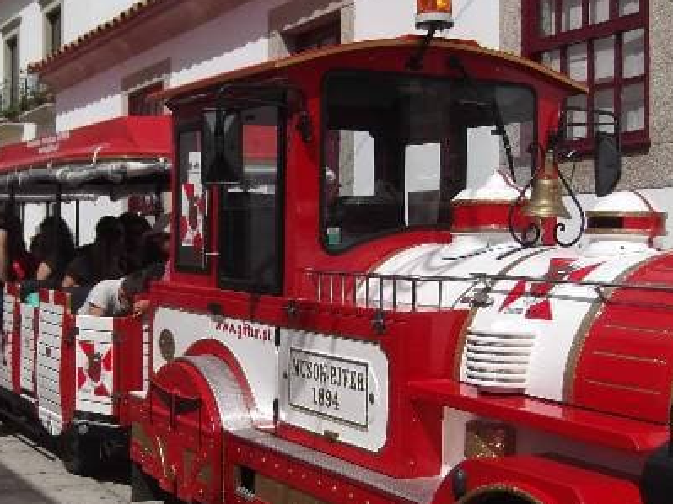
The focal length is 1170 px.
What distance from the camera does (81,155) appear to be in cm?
741

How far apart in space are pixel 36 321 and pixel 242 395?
3.05 metres

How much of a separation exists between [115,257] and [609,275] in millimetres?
5407

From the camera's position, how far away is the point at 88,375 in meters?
6.67

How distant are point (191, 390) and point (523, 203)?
1665 mm

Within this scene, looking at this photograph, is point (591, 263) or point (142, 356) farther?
point (142, 356)

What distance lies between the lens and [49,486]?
22.5 feet

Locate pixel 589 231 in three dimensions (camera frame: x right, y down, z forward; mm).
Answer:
(877, -72, 4115)

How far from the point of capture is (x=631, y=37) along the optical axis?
6.92m

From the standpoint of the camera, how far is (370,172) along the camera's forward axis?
474 centimetres

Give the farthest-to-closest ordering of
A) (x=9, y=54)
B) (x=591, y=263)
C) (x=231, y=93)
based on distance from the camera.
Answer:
(x=9, y=54) → (x=231, y=93) → (x=591, y=263)

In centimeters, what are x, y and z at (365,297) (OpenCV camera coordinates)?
(11, 17, 439)

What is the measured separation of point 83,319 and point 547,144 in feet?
9.99

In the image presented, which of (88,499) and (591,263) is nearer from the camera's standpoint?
(591,263)

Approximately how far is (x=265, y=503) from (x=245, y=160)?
1.37 m

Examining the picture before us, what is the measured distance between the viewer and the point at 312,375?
14.8 ft

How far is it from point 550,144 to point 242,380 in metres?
1.63

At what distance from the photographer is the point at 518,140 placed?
5008 mm

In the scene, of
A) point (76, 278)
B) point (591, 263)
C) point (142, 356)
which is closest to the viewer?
point (591, 263)

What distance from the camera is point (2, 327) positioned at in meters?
8.31

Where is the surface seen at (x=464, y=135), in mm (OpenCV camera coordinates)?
(533, -487, 4891)

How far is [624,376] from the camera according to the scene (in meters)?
3.29

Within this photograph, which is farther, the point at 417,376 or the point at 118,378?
the point at 118,378
